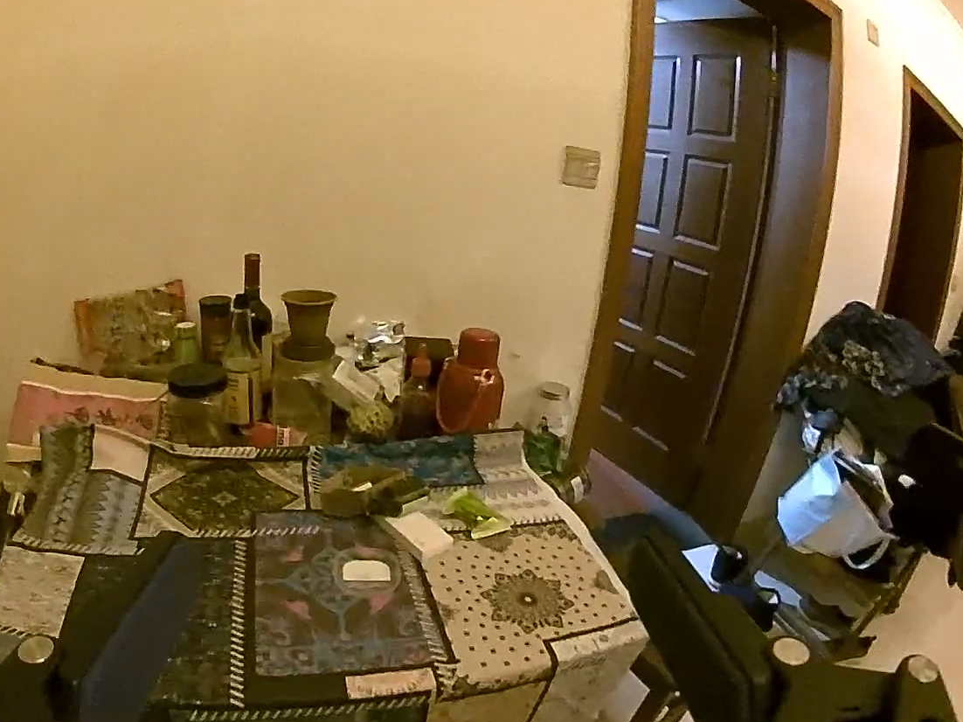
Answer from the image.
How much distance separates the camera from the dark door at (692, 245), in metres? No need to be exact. 1.70 metres.
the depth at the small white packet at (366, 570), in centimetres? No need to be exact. 58 centimetres.
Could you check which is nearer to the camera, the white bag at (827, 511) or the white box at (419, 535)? The white box.
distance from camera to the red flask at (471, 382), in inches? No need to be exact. 31 inches.
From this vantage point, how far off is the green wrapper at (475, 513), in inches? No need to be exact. 27 inches.
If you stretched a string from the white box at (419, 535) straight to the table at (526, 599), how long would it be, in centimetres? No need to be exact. 15 centimetres.
